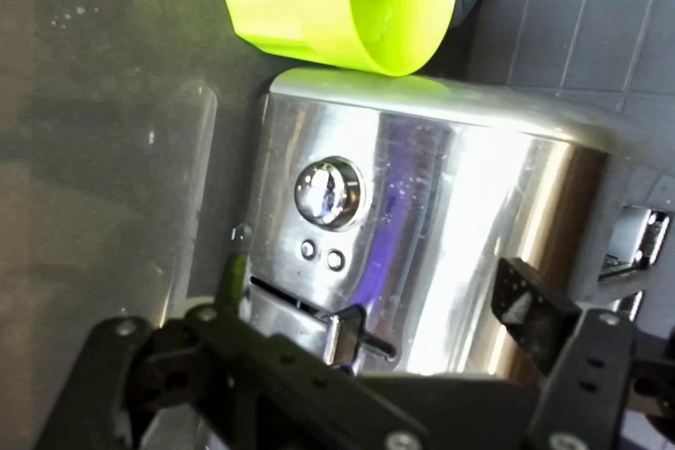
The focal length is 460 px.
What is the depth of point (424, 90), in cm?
22.2
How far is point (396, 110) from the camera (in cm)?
22.1
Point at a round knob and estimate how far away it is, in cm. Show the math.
Location: (329, 186)
Opposite edges: (327, 159), (327, 227)
Apparent size = 227 − 159 = 68 px
True size ≈ 3.5 cm
Depth = focal length × true size / apparent size = 460 × 3.5 / 68 = 23.7 cm
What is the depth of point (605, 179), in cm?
19.6
